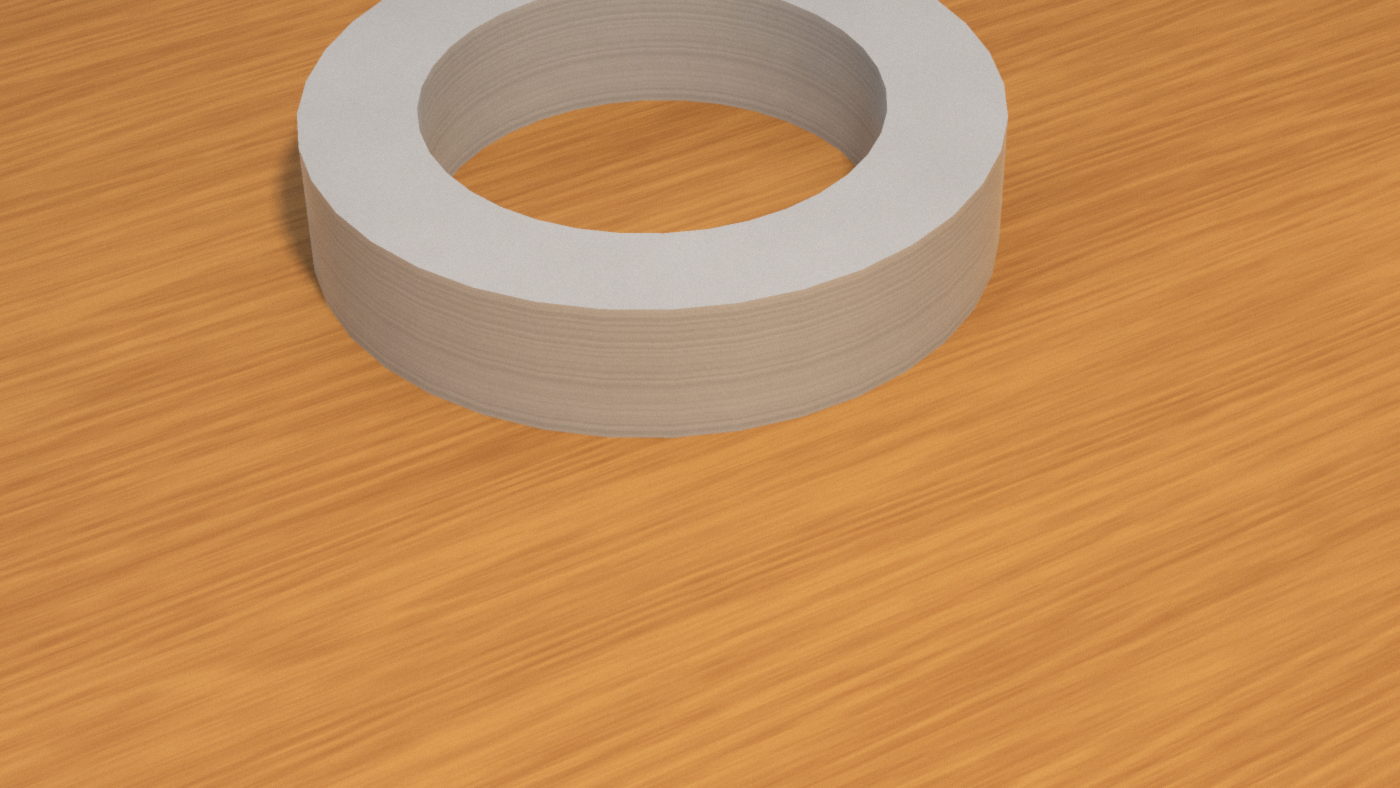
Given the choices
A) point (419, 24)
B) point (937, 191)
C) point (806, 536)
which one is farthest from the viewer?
point (419, 24)

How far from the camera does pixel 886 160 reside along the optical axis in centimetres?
40.3

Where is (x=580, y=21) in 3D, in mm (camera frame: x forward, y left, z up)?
(450, 21, 65)

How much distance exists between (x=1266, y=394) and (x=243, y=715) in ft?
0.530

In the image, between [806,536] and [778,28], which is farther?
[778,28]

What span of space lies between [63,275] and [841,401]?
0.429 ft

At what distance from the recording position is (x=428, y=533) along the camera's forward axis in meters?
0.372

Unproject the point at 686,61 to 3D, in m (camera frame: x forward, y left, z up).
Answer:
(0.457, 0.002, 0.059)

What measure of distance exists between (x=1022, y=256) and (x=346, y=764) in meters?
0.150

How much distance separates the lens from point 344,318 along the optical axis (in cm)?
40.9

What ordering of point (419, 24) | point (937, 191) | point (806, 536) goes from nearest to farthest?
point (806, 536)
point (937, 191)
point (419, 24)

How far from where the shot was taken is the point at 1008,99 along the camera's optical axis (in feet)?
1.515

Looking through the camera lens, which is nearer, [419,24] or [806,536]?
[806,536]

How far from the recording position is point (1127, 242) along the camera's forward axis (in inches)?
16.80

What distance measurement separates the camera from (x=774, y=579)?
14.32 inches

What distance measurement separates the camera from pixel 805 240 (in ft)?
1.268

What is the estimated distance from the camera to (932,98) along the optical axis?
1.369 ft

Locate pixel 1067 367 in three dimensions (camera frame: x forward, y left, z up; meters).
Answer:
(0.401, -0.057, 0.004)

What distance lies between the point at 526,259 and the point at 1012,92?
0.391ft

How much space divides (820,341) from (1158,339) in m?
0.058

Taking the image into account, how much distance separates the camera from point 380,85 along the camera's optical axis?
1.386ft

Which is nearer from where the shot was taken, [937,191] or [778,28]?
[937,191]
